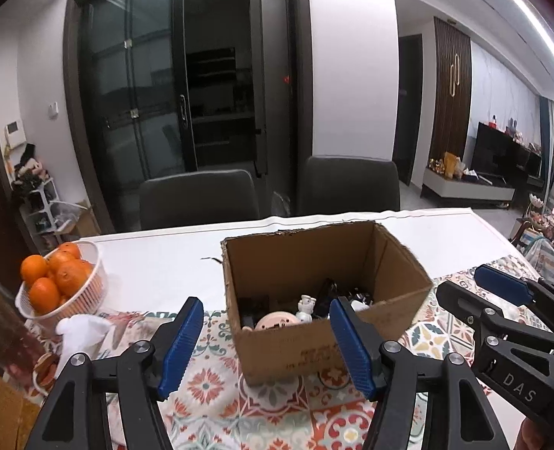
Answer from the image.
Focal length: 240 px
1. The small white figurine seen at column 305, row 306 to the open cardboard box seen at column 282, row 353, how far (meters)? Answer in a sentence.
The small white figurine seen at column 305, row 306 and the open cardboard box seen at column 282, row 353 are 0.109 m apart.
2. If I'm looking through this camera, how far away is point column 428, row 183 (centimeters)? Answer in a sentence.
Looking through the camera, point column 428, row 183 is about 230.9 cm away.
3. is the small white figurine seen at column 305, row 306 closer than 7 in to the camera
no
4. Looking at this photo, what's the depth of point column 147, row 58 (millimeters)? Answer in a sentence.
Point column 147, row 58 has a depth from the camera of 992 mm.
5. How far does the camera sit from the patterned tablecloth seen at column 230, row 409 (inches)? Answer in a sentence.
Relative to the camera, the patterned tablecloth seen at column 230, row 409 sits at a depth of 9.1 in.
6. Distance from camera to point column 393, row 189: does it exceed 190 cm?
no
